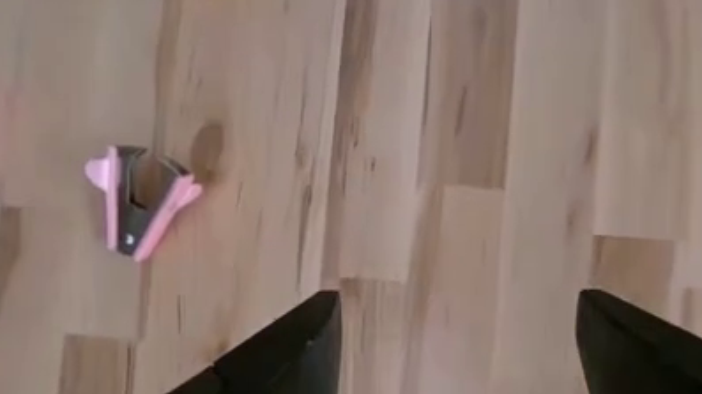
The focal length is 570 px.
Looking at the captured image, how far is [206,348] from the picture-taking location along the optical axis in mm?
297

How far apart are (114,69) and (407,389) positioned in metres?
0.228

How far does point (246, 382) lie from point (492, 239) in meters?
0.221

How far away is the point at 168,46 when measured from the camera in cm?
31.7

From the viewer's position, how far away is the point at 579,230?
268mm

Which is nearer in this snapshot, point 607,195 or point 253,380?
point 253,380

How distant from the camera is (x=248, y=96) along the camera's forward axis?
306 mm

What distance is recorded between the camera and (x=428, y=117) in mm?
287

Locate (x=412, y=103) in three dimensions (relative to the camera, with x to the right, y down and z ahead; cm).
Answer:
(3.2, -4.7, 28.9)

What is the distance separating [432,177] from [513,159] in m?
0.041

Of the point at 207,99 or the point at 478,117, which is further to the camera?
the point at 207,99

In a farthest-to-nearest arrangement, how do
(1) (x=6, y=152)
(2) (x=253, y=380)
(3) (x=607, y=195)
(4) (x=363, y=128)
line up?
(1) (x=6, y=152), (4) (x=363, y=128), (3) (x=607, y=195), (2) (x=253, y=380)

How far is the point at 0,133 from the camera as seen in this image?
1.083ft

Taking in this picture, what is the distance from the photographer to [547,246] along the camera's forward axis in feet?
0.886

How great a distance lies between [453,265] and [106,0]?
0.234 metres

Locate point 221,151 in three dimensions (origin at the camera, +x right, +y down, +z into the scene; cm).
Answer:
(-6.6, -2.4, 30.6)

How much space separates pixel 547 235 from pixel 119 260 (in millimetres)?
220

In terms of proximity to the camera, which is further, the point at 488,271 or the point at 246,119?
the point at 246,119

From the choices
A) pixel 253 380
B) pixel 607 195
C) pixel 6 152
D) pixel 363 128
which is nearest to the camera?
pixel 253 380

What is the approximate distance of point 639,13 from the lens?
27.2cm

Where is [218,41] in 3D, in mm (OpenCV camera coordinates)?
(-69, -82, 312)

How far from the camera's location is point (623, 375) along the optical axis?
8.3cm

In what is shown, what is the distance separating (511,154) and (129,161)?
0.188 m
